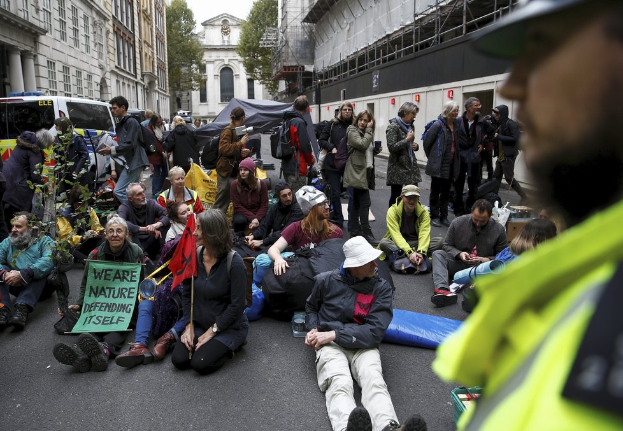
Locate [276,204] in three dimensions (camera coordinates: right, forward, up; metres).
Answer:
(-0.47, 7.01, 0.15)

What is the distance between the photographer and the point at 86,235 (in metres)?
5.52

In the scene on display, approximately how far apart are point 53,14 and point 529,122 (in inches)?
1026

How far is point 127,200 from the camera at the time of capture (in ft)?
23.4

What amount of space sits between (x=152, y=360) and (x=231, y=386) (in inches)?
33.7

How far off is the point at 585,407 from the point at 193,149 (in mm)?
10070

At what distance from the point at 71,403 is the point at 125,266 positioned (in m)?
1.73

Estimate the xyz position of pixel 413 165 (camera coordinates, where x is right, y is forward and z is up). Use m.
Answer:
(1.58, 8.12, 0.78)

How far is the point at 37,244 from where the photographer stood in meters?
5.58

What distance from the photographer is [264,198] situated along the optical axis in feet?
25.0

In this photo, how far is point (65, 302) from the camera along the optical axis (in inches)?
198

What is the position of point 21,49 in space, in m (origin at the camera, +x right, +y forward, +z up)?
(-10.67, 19.20, 6.11)

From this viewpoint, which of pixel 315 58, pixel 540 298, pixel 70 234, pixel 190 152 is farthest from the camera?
pixel 315 58

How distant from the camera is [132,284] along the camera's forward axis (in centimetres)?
523

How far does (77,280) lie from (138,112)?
13.0 m

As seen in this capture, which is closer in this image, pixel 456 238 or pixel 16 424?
pixel 16 424

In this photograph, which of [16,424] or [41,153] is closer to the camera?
[16,424]

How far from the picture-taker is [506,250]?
559cm

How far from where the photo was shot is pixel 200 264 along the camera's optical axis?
4574 millimetres

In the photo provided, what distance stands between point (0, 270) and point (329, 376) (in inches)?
147

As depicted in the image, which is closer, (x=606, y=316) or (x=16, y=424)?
(x=606, y=316)

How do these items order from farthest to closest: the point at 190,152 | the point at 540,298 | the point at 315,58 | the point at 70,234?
the point at 315,58 > the point at 190,152 > the point at 70,234 > the point at 540,298

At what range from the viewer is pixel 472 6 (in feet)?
51.6
